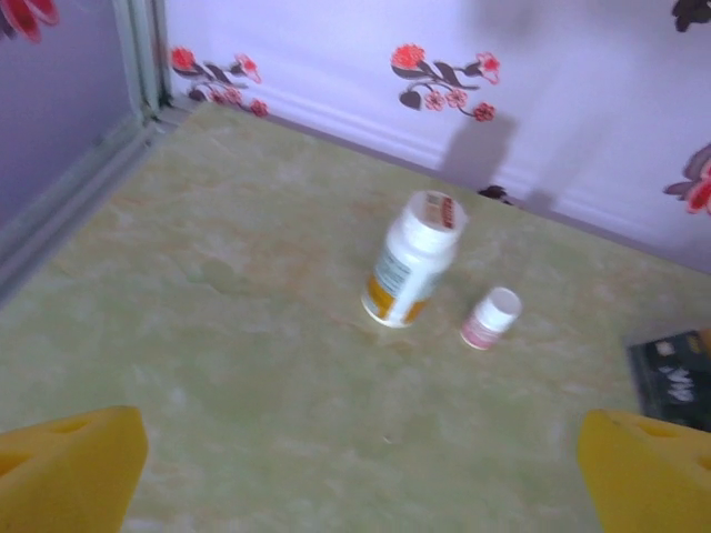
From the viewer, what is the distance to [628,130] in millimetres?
423

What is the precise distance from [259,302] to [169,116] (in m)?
0.264

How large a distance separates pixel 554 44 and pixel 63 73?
1.417 feet

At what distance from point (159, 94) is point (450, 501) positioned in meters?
0.482

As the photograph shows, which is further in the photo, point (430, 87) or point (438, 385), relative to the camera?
point (430, 87)

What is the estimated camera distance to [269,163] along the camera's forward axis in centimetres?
43.5

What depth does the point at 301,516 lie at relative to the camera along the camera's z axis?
9.88 inches

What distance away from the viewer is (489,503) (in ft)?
0.919

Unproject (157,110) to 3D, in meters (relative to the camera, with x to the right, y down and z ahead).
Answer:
(-0.217, -0.170, 0.474)

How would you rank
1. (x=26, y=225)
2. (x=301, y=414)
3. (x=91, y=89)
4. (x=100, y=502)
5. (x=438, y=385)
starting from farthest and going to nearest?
1. (x=91, y=89)
2. (x=26, y=225)
3. (x=438, y=385)
4. (x=301, y=414)
5. (x=100, y=502)

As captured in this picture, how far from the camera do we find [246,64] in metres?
0.460

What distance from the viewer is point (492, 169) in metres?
0.485

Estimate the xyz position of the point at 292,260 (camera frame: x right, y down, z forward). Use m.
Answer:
(-0.053, -0.005, 0.367)

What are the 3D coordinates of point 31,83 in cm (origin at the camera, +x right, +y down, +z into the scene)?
(-26.0, -14.6, 34.7)

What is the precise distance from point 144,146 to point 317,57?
19.3 cm

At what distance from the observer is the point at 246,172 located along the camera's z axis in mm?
420

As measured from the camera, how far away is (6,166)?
1.144 ft

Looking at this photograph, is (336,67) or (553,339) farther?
(336,67)

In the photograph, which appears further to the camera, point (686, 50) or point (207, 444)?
point (686, 50)

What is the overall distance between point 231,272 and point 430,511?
220mm

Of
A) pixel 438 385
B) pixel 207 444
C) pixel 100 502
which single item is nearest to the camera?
pixel 100 502

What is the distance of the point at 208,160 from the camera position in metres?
0.418

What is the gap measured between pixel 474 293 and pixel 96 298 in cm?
30.2
